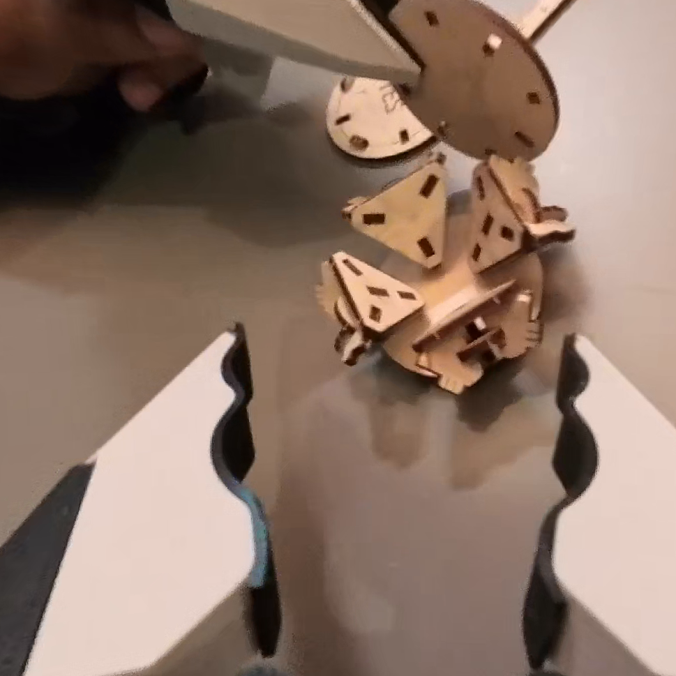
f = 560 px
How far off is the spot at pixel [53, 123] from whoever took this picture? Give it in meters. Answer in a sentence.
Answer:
The picture puts the spot at pixel [53, 123] at a depth of 0.256m.
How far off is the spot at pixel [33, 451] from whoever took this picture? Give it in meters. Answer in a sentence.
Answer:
The picture puts the spot at pixel [33, 451] at a depth of 0.226m.
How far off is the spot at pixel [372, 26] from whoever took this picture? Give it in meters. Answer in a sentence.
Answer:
The picture puts the spot at pixel [372, 26] at a depth of 0.147m.
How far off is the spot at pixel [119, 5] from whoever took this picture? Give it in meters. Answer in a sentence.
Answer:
The picture puts the spot at pixel [119, 5] at a depth of 0.174m.
